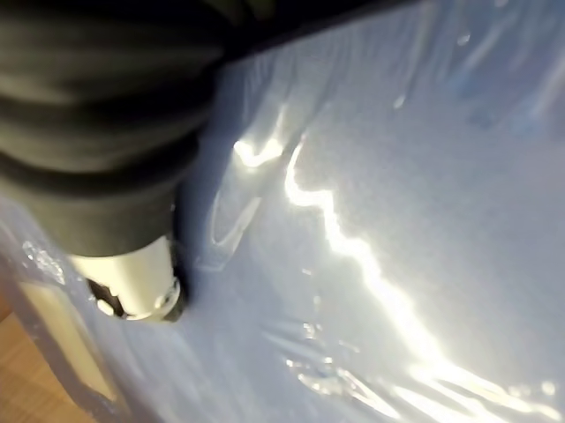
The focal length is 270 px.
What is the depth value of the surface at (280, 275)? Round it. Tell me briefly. About 8 cm.
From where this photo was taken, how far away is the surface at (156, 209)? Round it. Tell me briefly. 8 cm, roughly.
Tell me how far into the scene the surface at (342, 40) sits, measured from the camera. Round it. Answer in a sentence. It's about 5 cm away.
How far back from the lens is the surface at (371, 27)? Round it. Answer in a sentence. The surface at (371, 27) sits about 5 cm away.
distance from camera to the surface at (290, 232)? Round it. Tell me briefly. 8 cm or so.
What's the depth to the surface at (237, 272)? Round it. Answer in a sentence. Its depth is about 9 cm.
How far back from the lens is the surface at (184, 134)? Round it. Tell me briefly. Maybe 8 cm.
